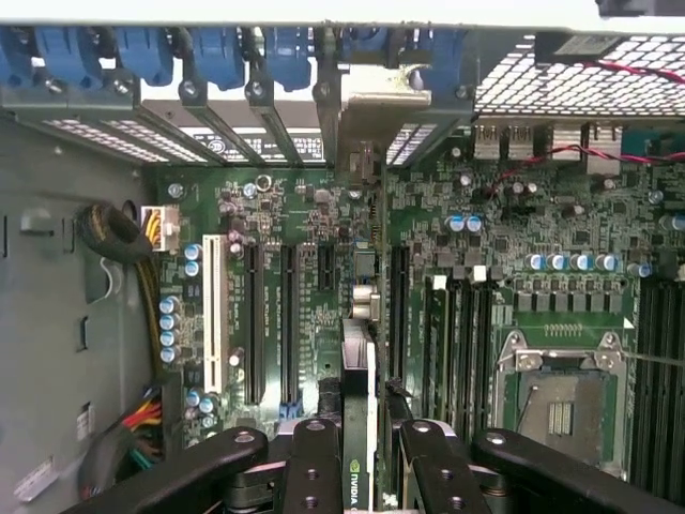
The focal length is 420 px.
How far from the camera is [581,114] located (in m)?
0.195

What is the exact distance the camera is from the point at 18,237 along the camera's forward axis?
0.144m

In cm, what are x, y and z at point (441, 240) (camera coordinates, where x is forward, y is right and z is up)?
(23.5, 5.6, 1.2)

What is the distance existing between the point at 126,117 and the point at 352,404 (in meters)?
0.117

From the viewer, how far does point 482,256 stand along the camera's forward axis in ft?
0.779

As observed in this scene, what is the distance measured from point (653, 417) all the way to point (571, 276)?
0.317 ft

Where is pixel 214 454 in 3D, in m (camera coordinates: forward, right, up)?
(0.093, -0.028, -0.043)

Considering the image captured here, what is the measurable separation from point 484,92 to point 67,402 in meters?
0.212

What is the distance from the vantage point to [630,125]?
0.671ft

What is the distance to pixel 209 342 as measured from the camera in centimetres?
22.8

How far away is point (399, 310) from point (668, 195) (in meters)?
0.166

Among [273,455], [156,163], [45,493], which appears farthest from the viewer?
[156,163]

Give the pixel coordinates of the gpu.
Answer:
(360, 375)

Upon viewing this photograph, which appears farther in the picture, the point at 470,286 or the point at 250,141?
the point at 470,286

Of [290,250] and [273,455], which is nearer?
[273,455]

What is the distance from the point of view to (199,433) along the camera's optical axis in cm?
24.2

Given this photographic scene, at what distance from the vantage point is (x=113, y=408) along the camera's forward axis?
204 mm

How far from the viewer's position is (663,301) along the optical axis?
0.235 meters

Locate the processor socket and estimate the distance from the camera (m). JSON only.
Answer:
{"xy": [558, 396], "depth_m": 0.240}
